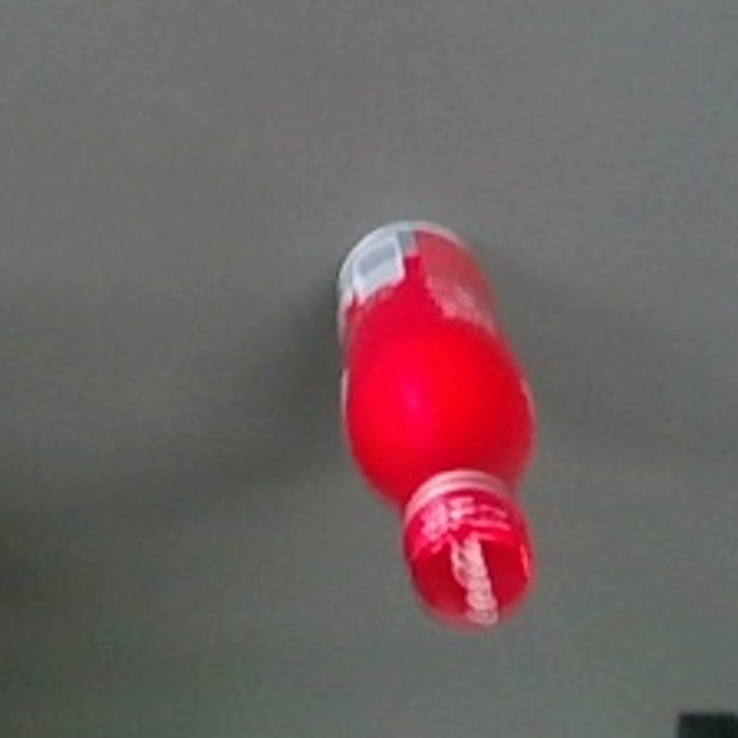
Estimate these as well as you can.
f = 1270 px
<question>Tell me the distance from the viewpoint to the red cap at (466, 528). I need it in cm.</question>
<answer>Around 28.8 cm.</answer>
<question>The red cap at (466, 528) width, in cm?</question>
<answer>2.8 cm</answer>
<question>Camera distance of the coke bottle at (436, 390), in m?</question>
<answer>That's 0.328 m.</answer>
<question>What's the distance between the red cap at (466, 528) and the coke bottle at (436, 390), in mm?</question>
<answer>49 mm or so.</answer>
